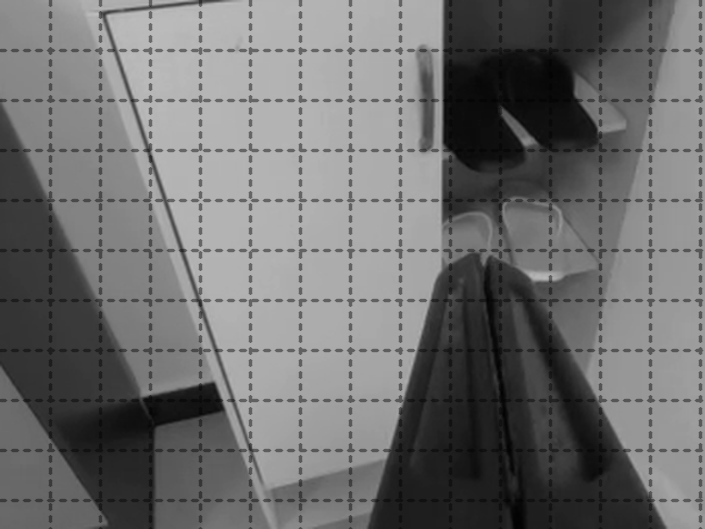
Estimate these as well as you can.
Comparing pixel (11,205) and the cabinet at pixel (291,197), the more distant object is pixel (11,205).
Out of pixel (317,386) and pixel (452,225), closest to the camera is pixel (317,386).
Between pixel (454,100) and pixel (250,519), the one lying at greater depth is pixel (250,519).
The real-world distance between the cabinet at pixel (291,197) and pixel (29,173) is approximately 15.2 inches.
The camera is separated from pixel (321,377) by 29.3 inches.
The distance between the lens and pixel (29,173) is 32.0 inches.
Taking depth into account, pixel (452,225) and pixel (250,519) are 20.5 inches apart.
